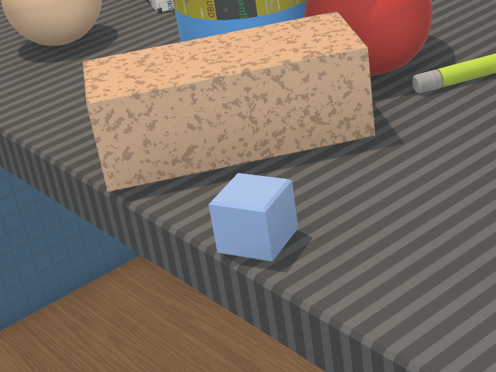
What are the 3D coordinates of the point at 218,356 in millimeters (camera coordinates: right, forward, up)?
(-43, 1452, -252)

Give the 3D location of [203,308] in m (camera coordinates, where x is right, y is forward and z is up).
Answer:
(-0.071, 1.564, -0.194)

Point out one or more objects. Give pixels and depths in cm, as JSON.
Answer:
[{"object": "box", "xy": [229, 99], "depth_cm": 46.5}]

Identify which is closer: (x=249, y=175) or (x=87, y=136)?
(x=249, y=175)

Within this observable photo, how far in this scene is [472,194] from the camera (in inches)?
16.86

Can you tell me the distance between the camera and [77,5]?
63.4 centimetres

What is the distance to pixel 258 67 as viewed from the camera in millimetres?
461

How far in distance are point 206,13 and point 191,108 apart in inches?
4.21

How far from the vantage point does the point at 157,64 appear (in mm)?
481

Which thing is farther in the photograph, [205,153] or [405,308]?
[205,153]

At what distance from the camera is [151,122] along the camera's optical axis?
46.3cm

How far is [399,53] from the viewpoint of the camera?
52.5 centimetres

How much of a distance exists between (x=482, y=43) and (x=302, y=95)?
0.15 meters

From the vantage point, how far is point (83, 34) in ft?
2.16

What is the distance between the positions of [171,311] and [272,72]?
114.1 cm

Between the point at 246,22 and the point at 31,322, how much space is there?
45.22 inches

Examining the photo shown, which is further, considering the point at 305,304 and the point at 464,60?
the point at 464,60

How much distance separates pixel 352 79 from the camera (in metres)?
0.47
